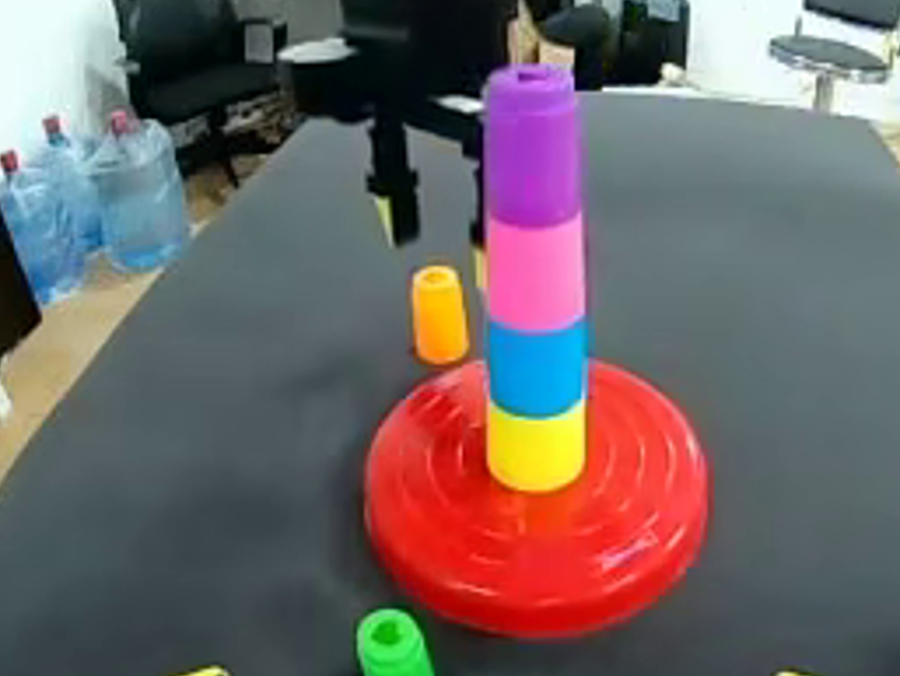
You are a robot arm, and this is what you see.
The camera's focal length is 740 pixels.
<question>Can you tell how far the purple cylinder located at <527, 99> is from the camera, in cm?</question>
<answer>23.5</answer>
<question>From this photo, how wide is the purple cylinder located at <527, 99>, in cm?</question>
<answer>3.3</answer>
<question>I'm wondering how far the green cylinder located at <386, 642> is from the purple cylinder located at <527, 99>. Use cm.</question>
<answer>20.2</answer>
